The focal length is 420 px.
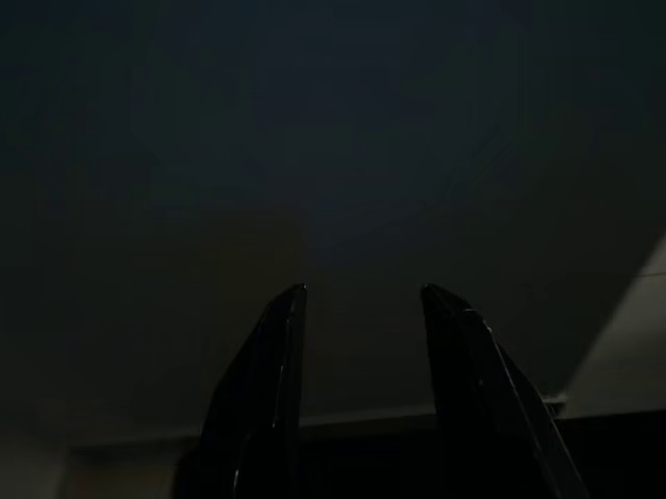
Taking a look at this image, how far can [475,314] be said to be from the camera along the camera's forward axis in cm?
9.1

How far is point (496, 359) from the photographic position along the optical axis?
0.253ft
